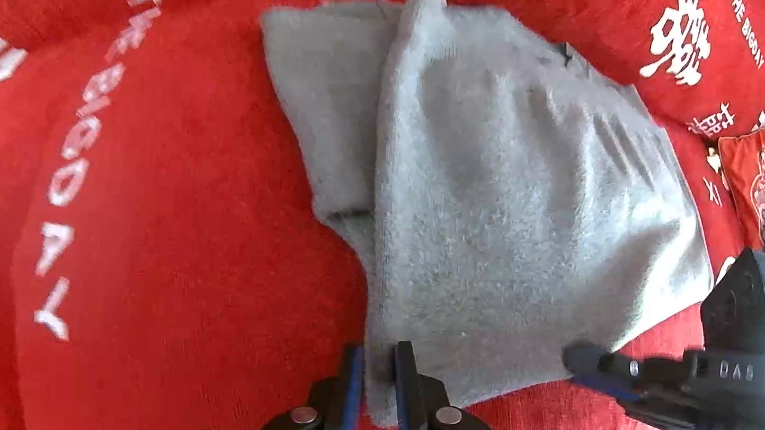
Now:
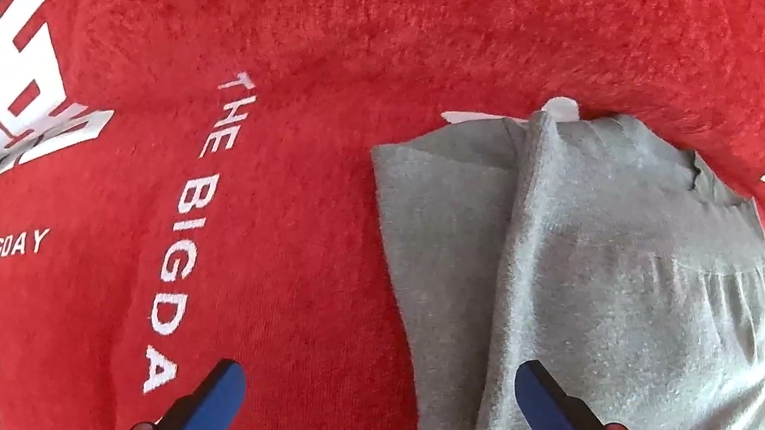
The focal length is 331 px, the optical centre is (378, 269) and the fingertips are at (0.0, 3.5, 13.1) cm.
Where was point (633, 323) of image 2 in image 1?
[521, 131]
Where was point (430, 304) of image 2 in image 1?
[313, 100]
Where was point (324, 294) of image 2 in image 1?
[217, 124]
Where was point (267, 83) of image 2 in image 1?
out of view
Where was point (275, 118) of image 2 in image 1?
[177, 16]
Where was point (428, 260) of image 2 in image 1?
[313, 72]
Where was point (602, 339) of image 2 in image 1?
[493, 133]
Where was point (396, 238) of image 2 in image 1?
[279, 64]
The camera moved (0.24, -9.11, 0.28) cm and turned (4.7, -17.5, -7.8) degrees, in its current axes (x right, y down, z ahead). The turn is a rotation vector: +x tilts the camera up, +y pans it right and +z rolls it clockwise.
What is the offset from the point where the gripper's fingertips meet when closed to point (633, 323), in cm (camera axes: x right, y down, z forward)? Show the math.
Same point in image 1: (521, 131)
Lens distortion: too large to triangulate
Depth ≈ 15.3 cm
Right of the camera ≈ 15.4 cm
Down from the camera ≈ 3.3 cm
Offset = (right, down, depth) − fingertips = (15.4, 3.3, 15.3) − (0.0, 3.5, 13.1) = (15.4, -0.2, 2.2) cm
If I closed now, would that point be between the fingertips? no
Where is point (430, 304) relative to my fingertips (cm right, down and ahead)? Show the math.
Same point in image 1: (313, 100)
Lens distortion: too large to triangulate
Depth ≈ 15.6 cm
Right of the camera = (x − centre x) × depth ÷ focal length = (430 − 378) × 15.6 ÷ 331 = 2.5 cm
Down from the camera = (y − centre y) × depth ÷ focal length = (304 − 269) × 15.6 ÷ 331 = 1.6 cm
Offset = (right, down, depth) − fingertips = (2.5, 1.6, 15.6) − (0.0, 3.5, 13.1) = (2.5, -1.9, 2.5) cm
If I closed now, would that point be between the fingertips? no
